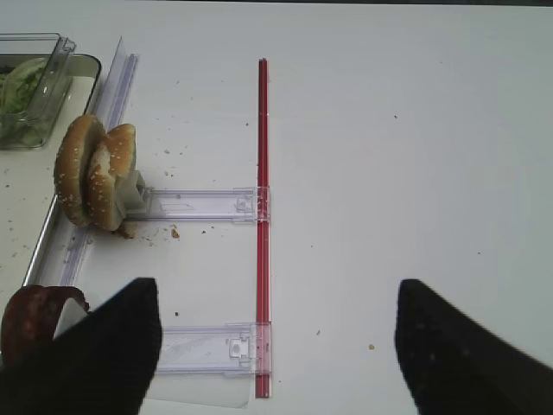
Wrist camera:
What's the camera depth reading for point 84,187?

About 0.331 m from the camera.

Depth check: which is nearer the camera, the bun halves @ 94,173 or the red strip @ 262,217?

The bun halves is in front.

Where along the depth axis is the meat patties @ 30,324, counting from the camera?

Somewhere near 0.273 m.

For this image, determine the depth of point 448,112.

The depth is 0.498 m.

